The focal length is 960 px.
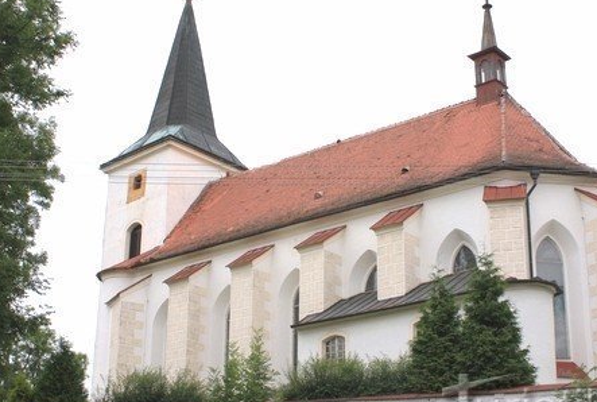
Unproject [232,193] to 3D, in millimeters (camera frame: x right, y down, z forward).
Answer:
(-2269, -255, 33334)

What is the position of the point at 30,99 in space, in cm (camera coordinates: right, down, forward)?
(-523, -199, 1911)

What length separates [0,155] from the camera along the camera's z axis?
1789cm

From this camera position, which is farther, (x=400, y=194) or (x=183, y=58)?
(x=183, y=58)

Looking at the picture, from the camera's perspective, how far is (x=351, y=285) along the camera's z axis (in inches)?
1013

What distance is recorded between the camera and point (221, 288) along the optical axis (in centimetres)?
2926

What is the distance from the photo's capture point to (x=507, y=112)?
85.5 feet

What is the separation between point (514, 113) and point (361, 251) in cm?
563

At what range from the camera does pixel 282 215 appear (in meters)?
28.6

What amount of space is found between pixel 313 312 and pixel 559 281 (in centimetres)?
635

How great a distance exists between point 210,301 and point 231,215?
3.21 metres

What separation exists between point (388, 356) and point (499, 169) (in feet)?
17.6

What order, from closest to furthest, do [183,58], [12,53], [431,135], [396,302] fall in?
1. [12,53]
2. [396,302]
3. [431,135]
4. [183,58]

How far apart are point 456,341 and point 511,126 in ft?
31.3

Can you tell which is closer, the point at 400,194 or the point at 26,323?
the point at 26,323

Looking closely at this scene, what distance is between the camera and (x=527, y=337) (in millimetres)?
19623

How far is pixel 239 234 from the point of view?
29.2 m

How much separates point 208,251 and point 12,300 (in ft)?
37.4

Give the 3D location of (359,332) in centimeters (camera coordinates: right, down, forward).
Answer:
(141, 305, 2231)

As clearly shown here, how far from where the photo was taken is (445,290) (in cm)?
1841

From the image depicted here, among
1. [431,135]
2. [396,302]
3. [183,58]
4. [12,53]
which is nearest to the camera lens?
[12,53]

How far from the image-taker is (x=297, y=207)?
28423 mm

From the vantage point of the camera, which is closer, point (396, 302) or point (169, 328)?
point (396, 302)
